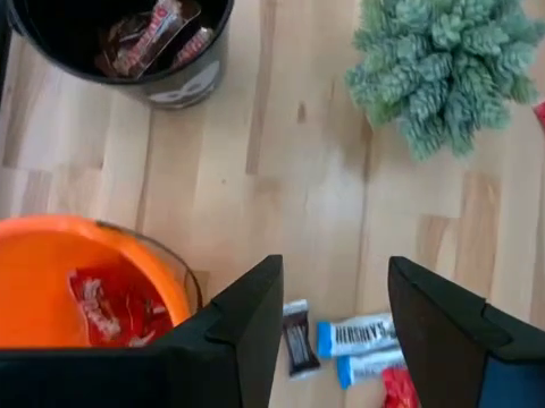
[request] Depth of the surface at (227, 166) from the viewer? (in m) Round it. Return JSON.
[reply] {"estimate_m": 0.36}
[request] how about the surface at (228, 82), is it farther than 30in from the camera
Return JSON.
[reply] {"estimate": false}
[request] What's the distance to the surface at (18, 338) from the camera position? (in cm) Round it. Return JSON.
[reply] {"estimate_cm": 29}
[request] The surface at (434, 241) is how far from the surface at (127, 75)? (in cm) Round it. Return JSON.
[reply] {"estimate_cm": 32}
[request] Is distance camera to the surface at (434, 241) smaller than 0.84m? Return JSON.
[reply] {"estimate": true}
